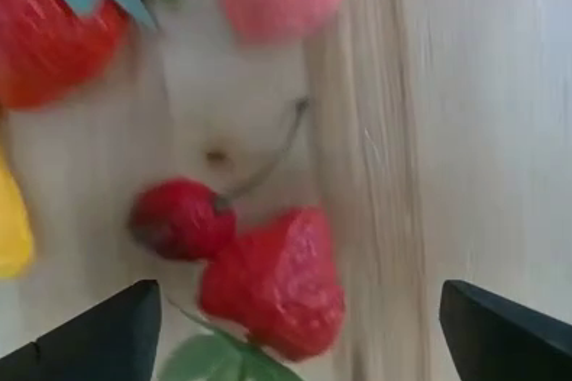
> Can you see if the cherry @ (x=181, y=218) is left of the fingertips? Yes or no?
Yes.
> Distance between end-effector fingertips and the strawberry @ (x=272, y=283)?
1.8 cm.
